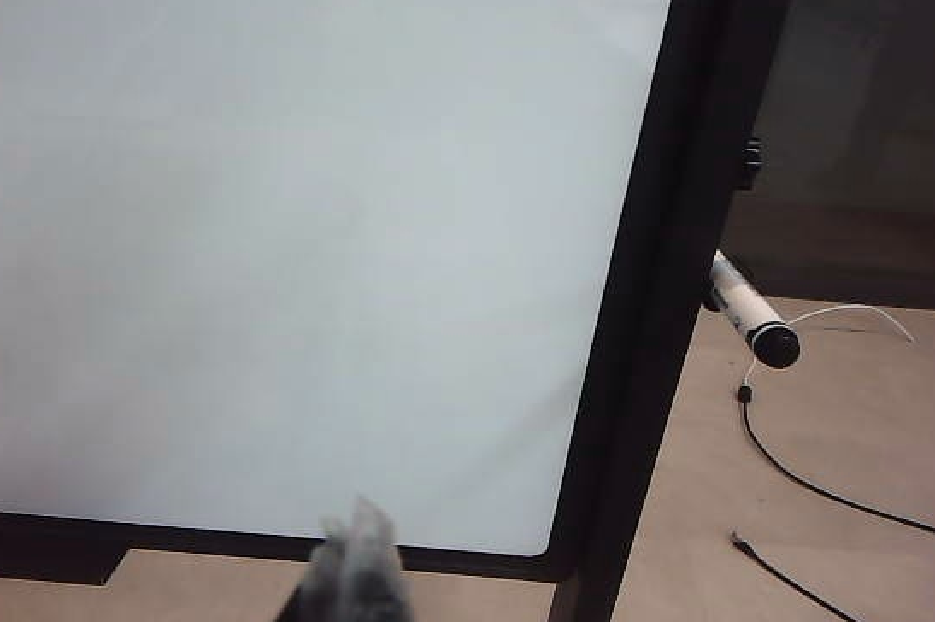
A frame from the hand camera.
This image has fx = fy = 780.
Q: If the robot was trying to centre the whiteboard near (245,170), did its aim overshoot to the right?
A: yes
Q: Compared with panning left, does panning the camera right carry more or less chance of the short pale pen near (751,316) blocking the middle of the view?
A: more
